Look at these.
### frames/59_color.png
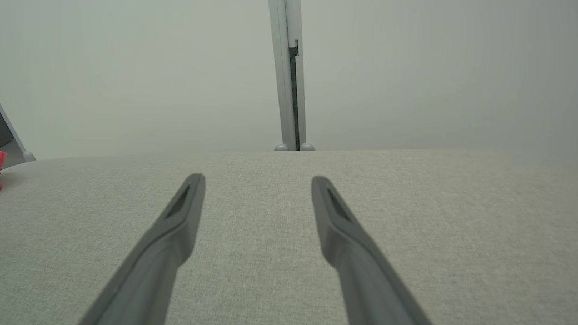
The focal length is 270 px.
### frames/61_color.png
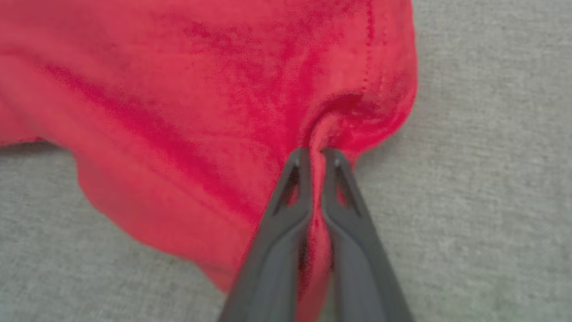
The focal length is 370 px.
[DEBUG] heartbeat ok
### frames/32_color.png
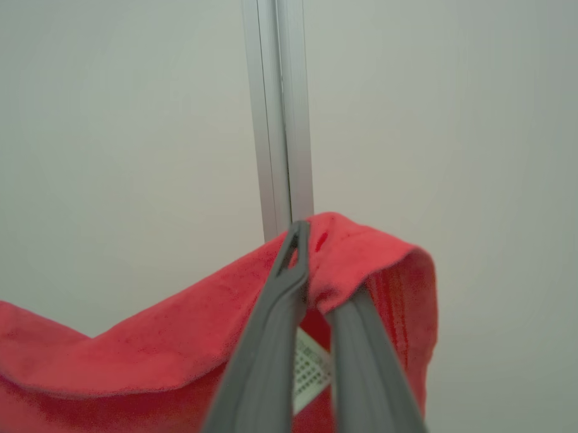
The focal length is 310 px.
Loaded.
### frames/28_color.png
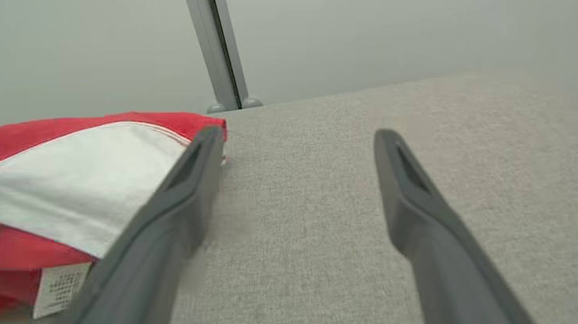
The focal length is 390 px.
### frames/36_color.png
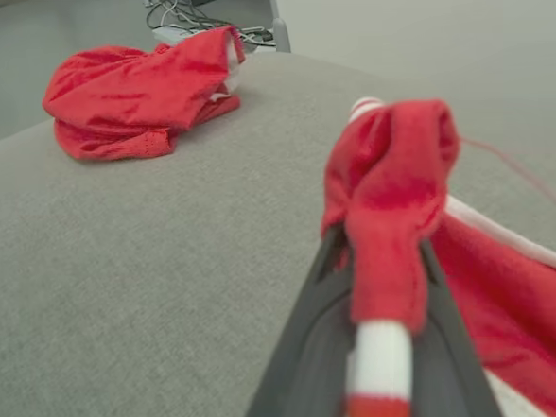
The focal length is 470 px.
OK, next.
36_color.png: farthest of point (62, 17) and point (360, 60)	point (62, 17)
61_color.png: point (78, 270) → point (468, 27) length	16 centimeters
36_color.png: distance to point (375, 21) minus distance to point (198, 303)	55 centimeters
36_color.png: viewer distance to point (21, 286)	31 centimeters
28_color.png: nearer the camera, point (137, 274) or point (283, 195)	point (137, 274)
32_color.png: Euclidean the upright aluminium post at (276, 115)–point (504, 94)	25 centimeters
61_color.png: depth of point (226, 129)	12 centimeters
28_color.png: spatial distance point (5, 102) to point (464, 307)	92 centimeters
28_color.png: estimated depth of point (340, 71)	71 centimeters
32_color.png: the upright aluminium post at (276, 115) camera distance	38 centimeters
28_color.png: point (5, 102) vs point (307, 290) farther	point (5, 102)
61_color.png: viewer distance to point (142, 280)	11 centimeters
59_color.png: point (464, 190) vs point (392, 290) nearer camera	point (392, 290)
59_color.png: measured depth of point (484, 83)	61 centimeters
